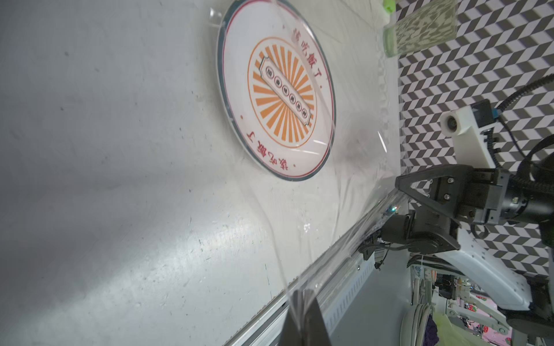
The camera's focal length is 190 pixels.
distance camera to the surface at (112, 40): 127 mm
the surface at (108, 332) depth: 129 mm
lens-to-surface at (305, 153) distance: 274 mm
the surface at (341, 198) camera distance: 363 mm
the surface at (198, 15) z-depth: 166 mm
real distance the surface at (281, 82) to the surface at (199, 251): 197 mm
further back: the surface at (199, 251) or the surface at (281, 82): the surface at (281, 82)
